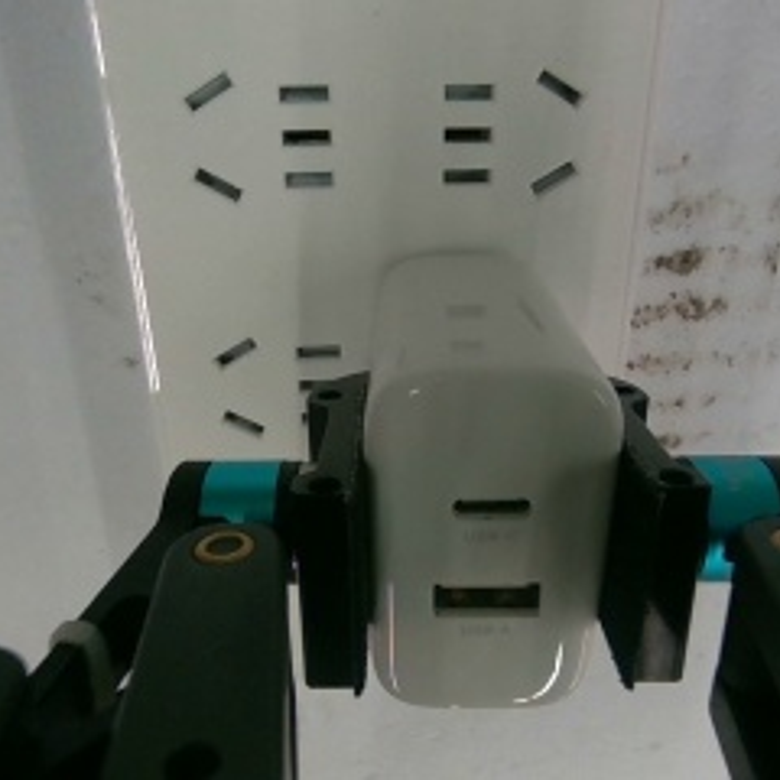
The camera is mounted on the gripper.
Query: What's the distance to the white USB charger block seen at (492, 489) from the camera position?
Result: around 80 mm
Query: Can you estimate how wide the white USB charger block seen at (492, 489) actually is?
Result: around 27 mm
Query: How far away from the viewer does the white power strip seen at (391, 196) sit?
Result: around 113 mm
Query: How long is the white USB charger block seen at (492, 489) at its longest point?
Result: around 69 mm
